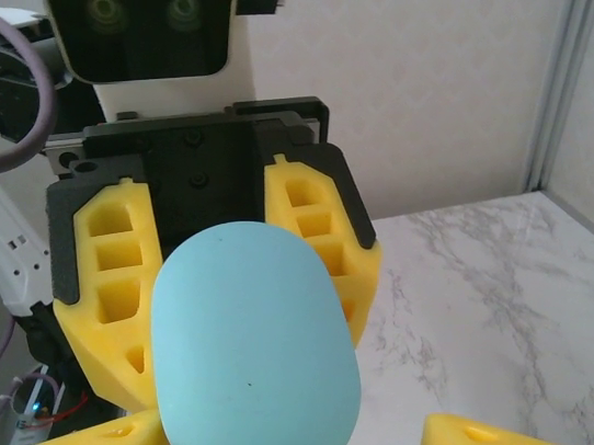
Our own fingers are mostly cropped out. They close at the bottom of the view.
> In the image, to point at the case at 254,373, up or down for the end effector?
up
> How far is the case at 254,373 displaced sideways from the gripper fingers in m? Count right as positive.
-0.008
